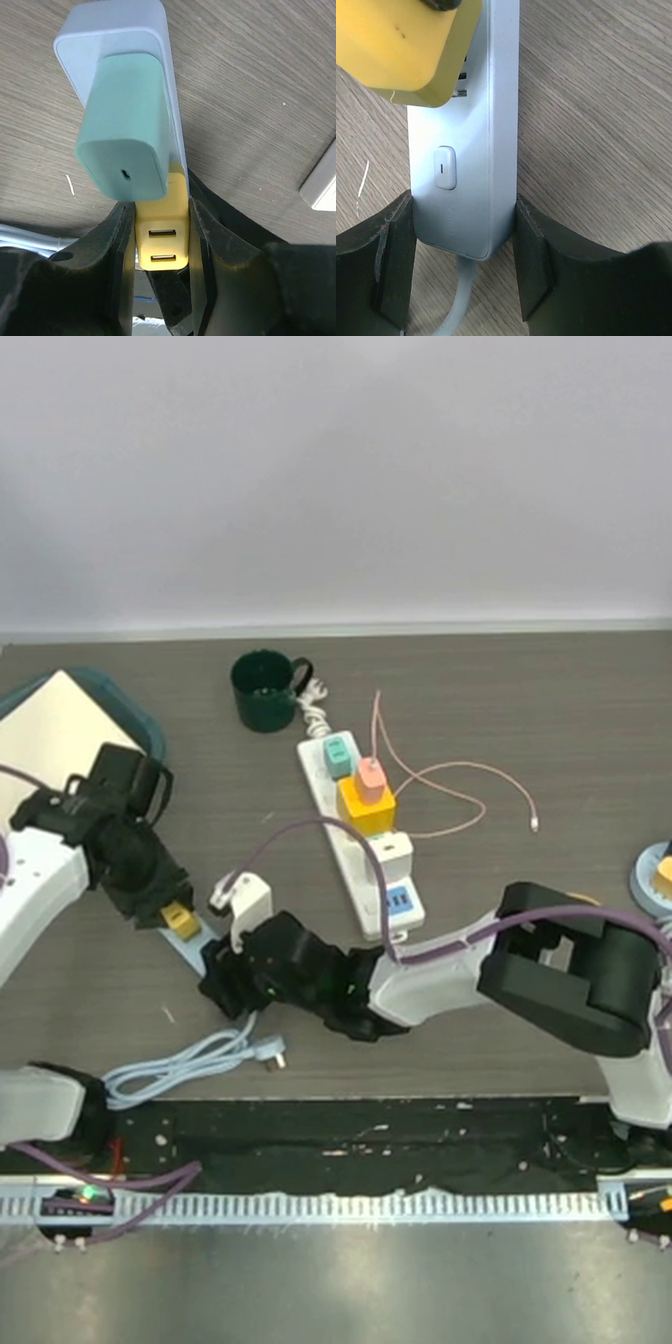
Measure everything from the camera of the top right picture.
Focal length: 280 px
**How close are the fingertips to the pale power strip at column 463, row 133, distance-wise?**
roughly 2 in

